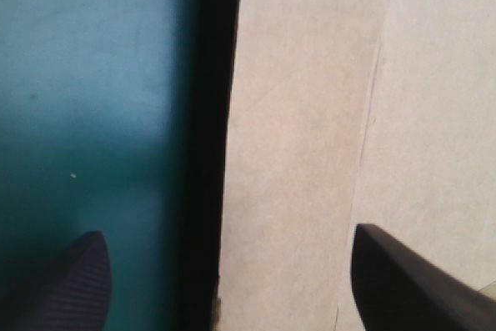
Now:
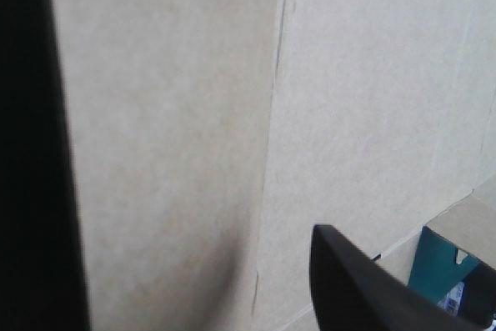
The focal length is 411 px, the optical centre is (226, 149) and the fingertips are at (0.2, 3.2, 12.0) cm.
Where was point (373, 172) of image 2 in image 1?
[430, 239]
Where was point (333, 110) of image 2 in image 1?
[399, 188]
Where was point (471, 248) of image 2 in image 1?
out of view
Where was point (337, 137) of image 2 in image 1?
[401, 209]
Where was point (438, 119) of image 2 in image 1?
[488, 199]
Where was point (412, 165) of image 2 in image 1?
[464, 236]
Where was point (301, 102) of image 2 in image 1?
[376, 183]
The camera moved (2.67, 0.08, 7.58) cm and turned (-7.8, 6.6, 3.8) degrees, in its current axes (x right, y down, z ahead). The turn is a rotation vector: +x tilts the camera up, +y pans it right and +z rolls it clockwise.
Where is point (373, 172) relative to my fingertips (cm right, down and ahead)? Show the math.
Same point in image 1: (430, 239)
Lens distortion: small
Corrected for the turn = (430, 239) rotated by (7.8, -6.6, -3.8) degrees = (374, 168)
Parallax in y = 168 - 172 = -4 px, too small to triangulate
Depth ≈ 22.9 cm
Right of the camera = (x - centre x) · depth / focal length = (373 - 226) · 22.9 / 411 = 8.2 cm
Down from the camera = (y - centre y) · depth / focal length = (172 - 149) · 22.9 / 411 = 1.3 cm
Offset = (right, down, depth) - fingertips = (8.2, 1.3, 22.9) - (0.2, 3.2, 12.0) = (8.0, -1.9, 10.9) cm
Between the fingers? no
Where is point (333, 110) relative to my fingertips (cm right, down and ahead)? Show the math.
Same point in image 1: (399, 188)
Lens distortion: small, but the point shifts too little to triangulate reliably
Depth ≈ 18.4 cm
Right of the camera = (x - centre x) · depth / focal length = (333 - 226) · 18.4 / 411 = 4.8 cm
Down from the camera = (y - centre y) · depth / focal length = (110 - 149) · 18.4 / 411 = -1.7 cm
Offset = (right, down, depth) - fingertips = (4.8, -1.7, 18.4) - (0.2, 3.2, 12.0) = (4.6, -4.9, 6.4) cm
Between the fingers? no
